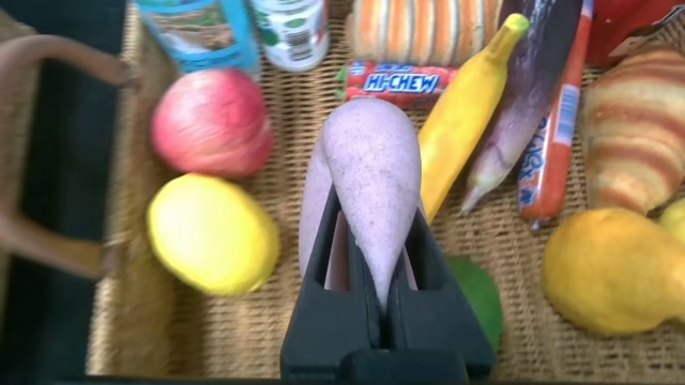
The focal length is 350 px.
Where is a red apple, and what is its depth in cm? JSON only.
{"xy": [212, 134], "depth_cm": 19.1}
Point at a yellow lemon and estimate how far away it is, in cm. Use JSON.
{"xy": [212, 230], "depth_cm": 18.3}
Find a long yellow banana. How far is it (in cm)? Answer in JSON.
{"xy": [451, 133], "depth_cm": 21.3}
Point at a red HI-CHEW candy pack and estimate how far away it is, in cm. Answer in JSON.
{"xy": [410, 86], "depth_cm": 24.5}
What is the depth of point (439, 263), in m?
0.09
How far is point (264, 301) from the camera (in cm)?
23.2
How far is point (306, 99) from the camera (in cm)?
26.7
